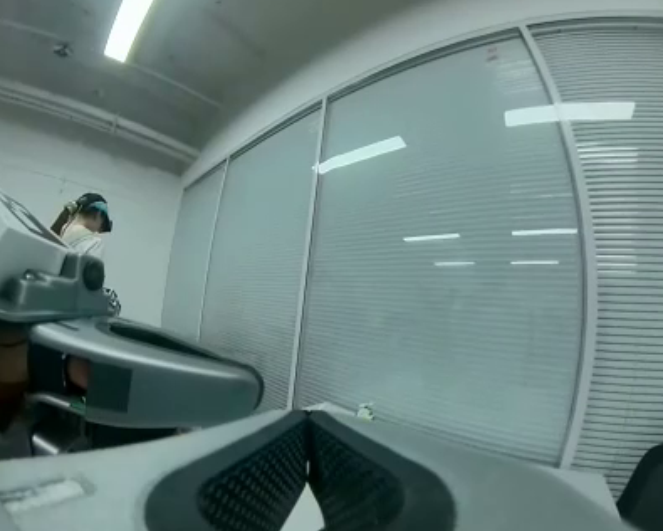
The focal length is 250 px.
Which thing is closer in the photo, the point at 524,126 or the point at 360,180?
the point at 524,126

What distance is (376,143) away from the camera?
1.163 metres

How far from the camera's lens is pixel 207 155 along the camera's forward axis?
8.257ft

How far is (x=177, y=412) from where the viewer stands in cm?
8.3

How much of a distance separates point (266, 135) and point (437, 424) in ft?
6.752

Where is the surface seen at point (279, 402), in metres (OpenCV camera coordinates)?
(-0.261, 0.701, 1.170)

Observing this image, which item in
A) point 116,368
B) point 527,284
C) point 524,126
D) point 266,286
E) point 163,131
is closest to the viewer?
point 116,368

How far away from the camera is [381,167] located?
111.7 cm

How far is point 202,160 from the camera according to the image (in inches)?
101.87

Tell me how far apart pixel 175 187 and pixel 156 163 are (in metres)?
0.372

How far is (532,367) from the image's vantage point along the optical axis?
62.1 centimetres

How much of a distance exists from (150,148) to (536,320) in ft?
12.283

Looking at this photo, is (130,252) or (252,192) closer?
(252,192)

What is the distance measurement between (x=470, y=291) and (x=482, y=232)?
205 millimetres

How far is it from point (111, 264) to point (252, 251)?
1942 mm

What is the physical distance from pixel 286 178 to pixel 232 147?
1026 mm

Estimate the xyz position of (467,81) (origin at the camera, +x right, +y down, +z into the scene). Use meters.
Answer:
(0.600, -0.809, 0.930)

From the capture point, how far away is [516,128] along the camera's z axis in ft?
2.569

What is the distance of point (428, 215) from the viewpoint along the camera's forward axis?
3.084 feet

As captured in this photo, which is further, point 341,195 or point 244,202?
point 244,202

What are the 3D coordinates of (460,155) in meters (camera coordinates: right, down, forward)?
(0.501, -0.429, 0.904)

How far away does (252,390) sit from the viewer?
0.347 feet

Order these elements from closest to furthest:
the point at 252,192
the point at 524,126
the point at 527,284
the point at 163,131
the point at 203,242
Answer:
the point at 527,284 < the point at 524,126 < the point at 252,192 < the point at 203,242 < the point at 163,131
